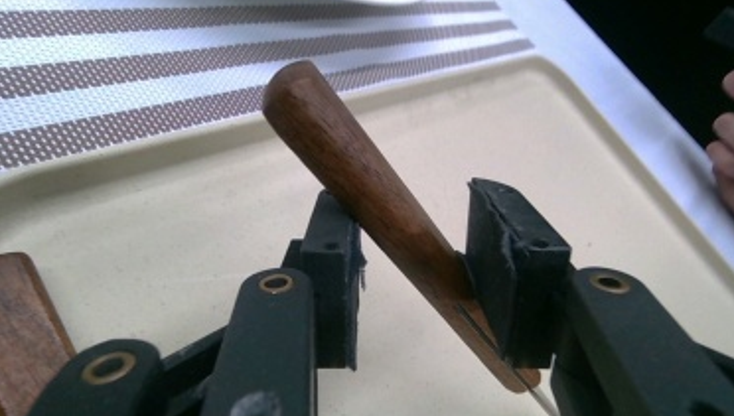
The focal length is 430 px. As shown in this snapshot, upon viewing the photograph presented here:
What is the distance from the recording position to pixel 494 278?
3.46 inches

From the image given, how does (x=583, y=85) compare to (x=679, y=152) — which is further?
(x=679, y=152)

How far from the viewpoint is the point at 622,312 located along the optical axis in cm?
6.4

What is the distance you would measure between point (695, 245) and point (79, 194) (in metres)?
0.37

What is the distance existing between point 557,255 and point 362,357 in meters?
0.08

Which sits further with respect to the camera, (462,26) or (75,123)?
(462,26)

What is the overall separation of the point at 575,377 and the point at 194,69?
16.0 centimetres

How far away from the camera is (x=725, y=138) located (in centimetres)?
37.9

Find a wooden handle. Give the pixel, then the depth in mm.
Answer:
[367,182], 89 mm

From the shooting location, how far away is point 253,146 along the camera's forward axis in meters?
0.15

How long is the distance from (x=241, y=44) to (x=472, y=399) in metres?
0.17

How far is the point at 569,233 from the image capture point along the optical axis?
0.24 meters

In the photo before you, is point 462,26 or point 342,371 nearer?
point 342,371

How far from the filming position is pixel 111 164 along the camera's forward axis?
0.389 ft

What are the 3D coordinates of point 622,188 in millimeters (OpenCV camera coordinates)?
(184, -14, 305)

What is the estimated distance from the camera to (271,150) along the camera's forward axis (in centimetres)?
15.9

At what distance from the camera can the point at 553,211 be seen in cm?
24.2

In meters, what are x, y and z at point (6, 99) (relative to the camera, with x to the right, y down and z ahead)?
(-0.104, -0.031, 0.123)
